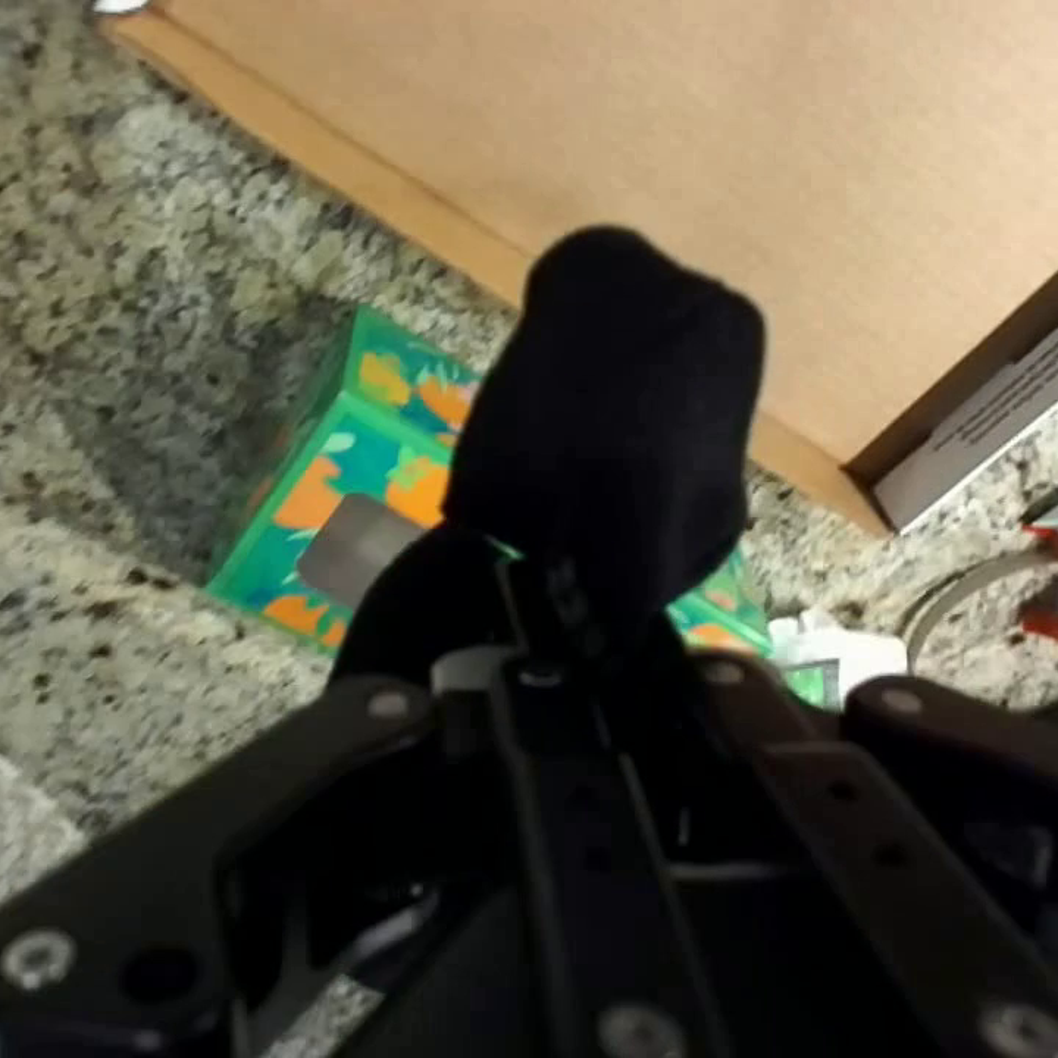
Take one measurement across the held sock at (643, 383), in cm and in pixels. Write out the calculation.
True span ~ 4.1 cm
Opposite edges: (568, 559), (693, 270)
Span in pixels = sqrt((693 - 568)**2 + (559 - 270)**2) = 315 px
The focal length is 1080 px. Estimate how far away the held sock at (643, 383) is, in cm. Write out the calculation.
Distance from the camera = focal length * true span / span in pixels = 1080 * 4.1 / 315 = 14.1 cm
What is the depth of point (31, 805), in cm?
52.4
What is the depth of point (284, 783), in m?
0.106
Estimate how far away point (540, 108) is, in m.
0.432
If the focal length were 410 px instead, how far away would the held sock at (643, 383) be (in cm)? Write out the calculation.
Distance from the camera = focal length * true span / span in pixels = 410 * 4.1 / 315 = 5.3 cm
